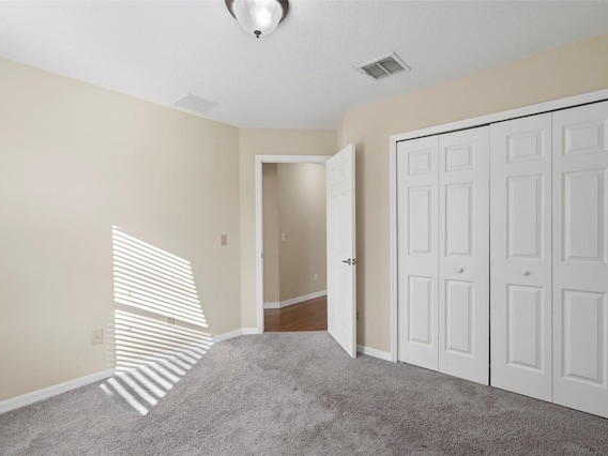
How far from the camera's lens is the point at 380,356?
306 centimetres

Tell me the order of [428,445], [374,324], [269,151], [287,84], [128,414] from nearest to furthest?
[428,445] → [128,414] → [287,84] → [374,324] → [269,151]

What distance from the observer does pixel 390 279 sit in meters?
2.99

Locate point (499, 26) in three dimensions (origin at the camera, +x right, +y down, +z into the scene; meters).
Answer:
(1.18, -1.21, 1.87)

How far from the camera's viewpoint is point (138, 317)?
3.02 metres

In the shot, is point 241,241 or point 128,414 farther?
point 241,241

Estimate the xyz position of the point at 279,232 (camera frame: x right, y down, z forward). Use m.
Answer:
(-0.38, 0.08, 5.16)

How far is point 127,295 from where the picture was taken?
2938mm

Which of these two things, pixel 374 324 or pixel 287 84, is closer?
pixel 287 84

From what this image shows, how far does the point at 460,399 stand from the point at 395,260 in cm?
119

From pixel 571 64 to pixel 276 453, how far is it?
3079 millimetres

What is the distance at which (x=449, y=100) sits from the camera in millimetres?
2612

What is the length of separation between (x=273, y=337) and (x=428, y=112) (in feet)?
9.34

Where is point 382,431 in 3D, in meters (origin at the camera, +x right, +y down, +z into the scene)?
(0.49, 1.26, 1.96)

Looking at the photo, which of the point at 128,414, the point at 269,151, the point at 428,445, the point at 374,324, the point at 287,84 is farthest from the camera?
the point at 269,151

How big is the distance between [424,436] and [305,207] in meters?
4.05

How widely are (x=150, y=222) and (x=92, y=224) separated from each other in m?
0.48

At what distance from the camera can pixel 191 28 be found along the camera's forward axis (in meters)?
1.92

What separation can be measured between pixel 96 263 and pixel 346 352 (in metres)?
2.41

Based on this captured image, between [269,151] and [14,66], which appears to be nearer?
[14,66]

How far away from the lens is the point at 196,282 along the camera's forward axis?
347 cm

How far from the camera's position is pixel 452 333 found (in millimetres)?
2628

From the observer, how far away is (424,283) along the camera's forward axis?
9.14 ft
